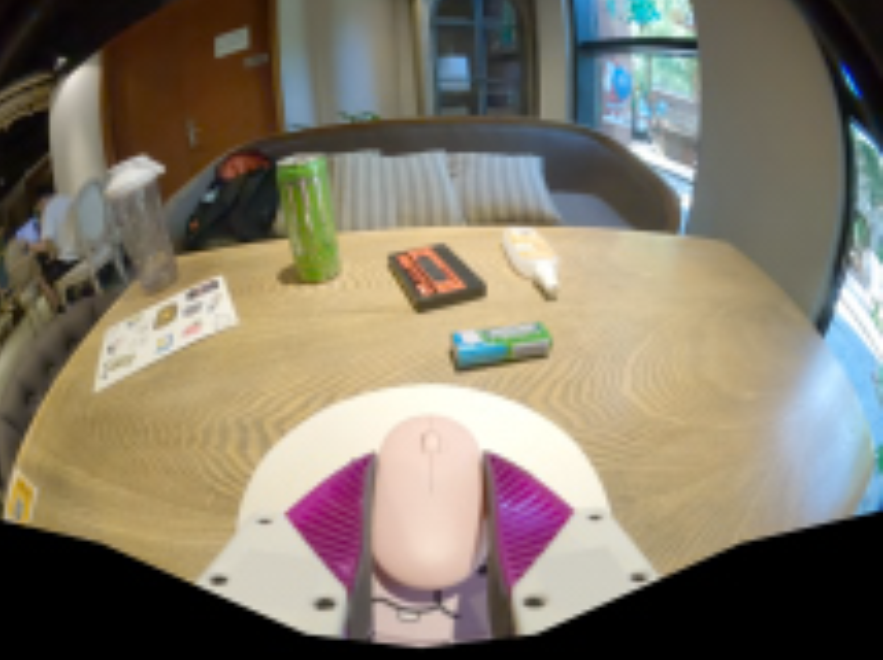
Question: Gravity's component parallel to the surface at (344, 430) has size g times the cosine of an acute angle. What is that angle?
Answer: 89°

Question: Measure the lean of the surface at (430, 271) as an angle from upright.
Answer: 90°

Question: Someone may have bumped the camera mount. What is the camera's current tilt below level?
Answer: 38°

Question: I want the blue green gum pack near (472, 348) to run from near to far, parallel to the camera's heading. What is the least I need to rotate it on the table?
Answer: 80°

